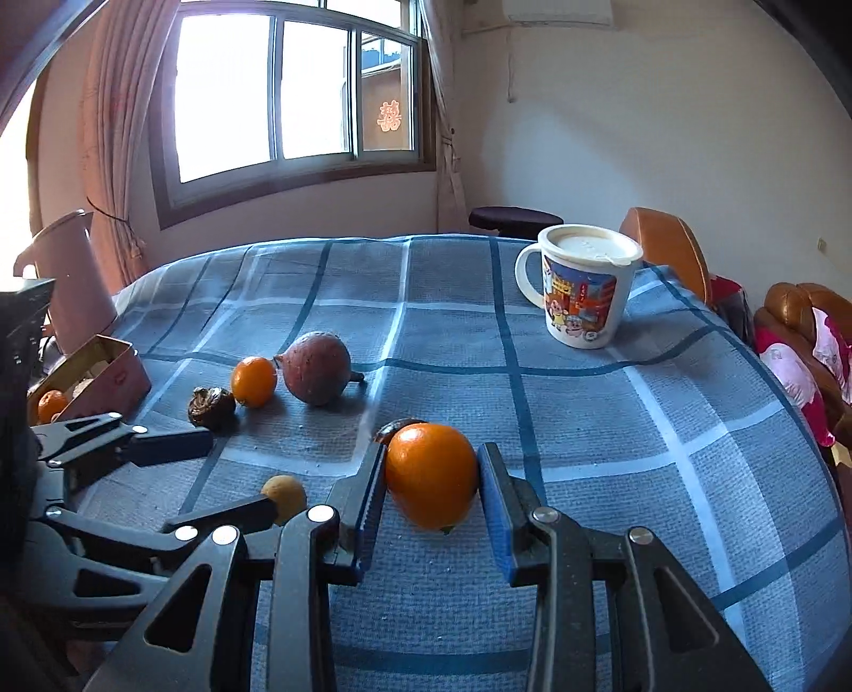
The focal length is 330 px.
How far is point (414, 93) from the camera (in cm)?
162.8
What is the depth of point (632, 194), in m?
1.644
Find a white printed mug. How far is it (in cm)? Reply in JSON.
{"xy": [590, 265], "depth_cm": 22.5}
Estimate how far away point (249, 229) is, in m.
1.158
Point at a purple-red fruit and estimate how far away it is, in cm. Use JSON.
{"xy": [314, 363], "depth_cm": 19.9}
